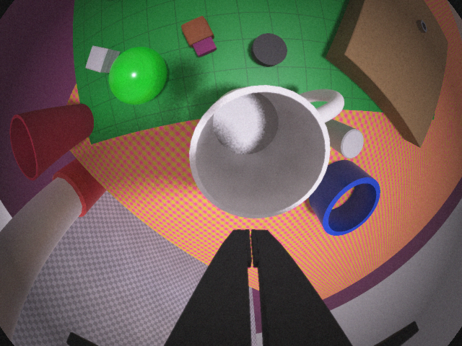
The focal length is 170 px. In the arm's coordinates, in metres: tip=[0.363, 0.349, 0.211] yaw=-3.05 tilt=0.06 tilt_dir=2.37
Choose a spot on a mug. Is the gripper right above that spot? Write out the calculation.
Mug: at (263, 148)
Where the gripper would land: (239, 155)
Gap right in the image ≈ 0.025 m
Gap up in the image ≈ 0.011 m
Image right, in the arm's axes = (cos(yaw), sin(yaw)) = (cos(-3.05), sin(-3.05)) = (-0.996, -0.091)
Image up, in the arm's axes = (-sin(yaw), cos(yaw)) = (0.091, -0.996)
Move = gap right × image right + gap up × image up = 0.025 × (-0.996, -0.091) + 0.011 × (0.091, -0.996) = (-0.024, -0.013) m
New position = tip + move = (0.363, 0.349) + (-0.024, -0.013) = (0.339, 0.336) m
Length of the move = √((-0.024)² + (-0.013)²) = 0.027 m
Lined up (within 0.02 m)? 0.027 ≥ 0.02, so no
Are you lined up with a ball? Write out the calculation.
Ball: at (137, 76)
Where the gripper would land: (239, 155)
Gap right in the image ≈ -0.081 m
Gap up in the image ≈ 0.087 m
Image right, in the arm's axes = (cos(yaw), sin(yaw)) = (cos(-3.05), sin(-3.05)) = (-0.996, -0.091)
Image up, in the arm's axes = (-sin(yaw), cos(yaw)) = (0.091, -0.996)
Move = gap right × image right + gap up × image up = -0.081 × (-0.996, -0.091) + 0.087 × (0.091, -0.996) = (0.089, -0.079) m
New position = tip + move = (0.363, 0.349) + (0.089, -0.079) = (0.452, 0.270) m
Length of the move = √(0.089² + (-0.079)²) = 0.119 m
Lined up (within 0.02 m)? 0.119 ≥ 0.02, so no
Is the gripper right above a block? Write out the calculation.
Block: at (101, 59)
Where the gripper would land: (239, 155)
Gap right in the image ≈ -0.140 m
Gap up in the image ≈ 0.116 m
Image right, in the arm's axes = (cos(yaw), sin(yaw)) = (cos(-3.05), sin(-3.05)) = (-0.996, -0.091)
Image up, in the arm's axes = (-sin(yaw), cos(yaw)) = (0.091, -0.996)
Move = gap right × image right + gap up × image up = -0.140 × (-0.996, -0.091) + 0.116 × (0.091, -0.996) = (0.150, -0.103) m
New position = tip + move = (0.363, 0.349) + (0.150, -0.103) = (0.513, 0.246) m
Length of the move = √(0.150² + (-0.103)²) = 0.182 m
Lined up (within 0.02 m)? 0.182 ≥ 0.02, so no
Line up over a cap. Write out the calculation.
Cap: at (268, 50)
Where the gripper would land: (239, 155)
Gap right in the image ≈ 0.022 m
Gap up in the image ≈ 0.111 m
Image right, in the arm's axes = (cos(yaw), sin(yaw)) = (cos(-3.05), sin(-3.05)) = (-0.996, -0.091)
Image up, in the arm's axes = (-sin(yaw), cos(yaw)) = (0.091, -0.996)
Move = gap right × image right + gap up × image up = 0.022 × (-0.996, -0.091) + 0.111 × (0.091, -0.996) = (-0.012, -0.113) m
New position = tip + move = (0.363, 0.349) + (-0.012, -0.113) = (0.351, 0.236) m
Length of the move = √((-0.012)² + (-0.113)²) = 0.114 m
Lined up before the move (within 0.02 m)? 0.114 ≥ 0.02, so no
